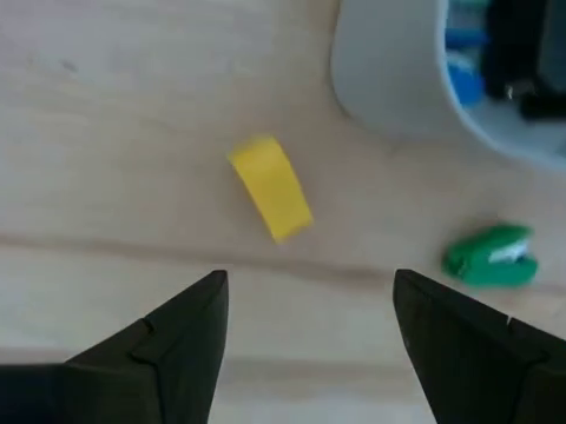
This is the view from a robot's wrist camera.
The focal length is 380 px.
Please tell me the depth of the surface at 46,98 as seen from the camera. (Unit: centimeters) 13.6 centimeters.
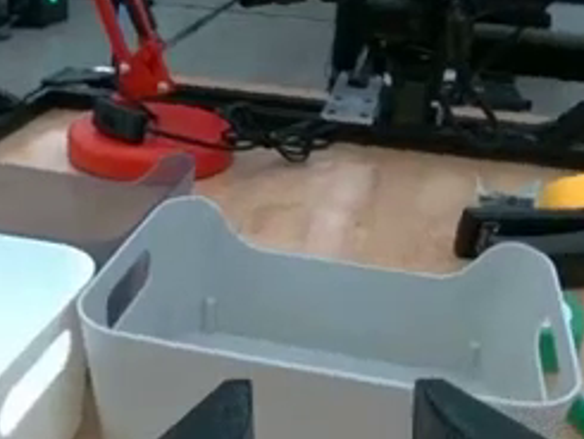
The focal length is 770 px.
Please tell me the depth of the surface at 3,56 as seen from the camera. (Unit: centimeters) 426.9 centimeters.
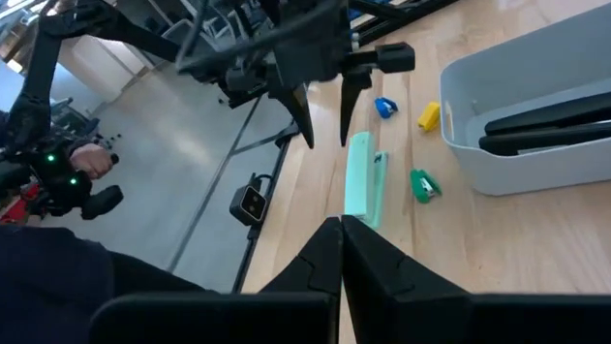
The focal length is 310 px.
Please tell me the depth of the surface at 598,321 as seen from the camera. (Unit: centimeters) 3.4 centimeters.
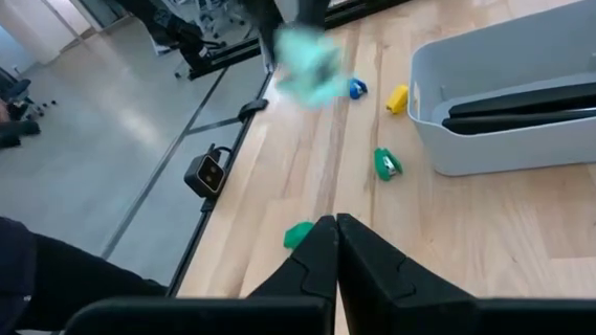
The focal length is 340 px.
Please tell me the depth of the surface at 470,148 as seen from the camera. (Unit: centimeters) 29.6 centimeters.
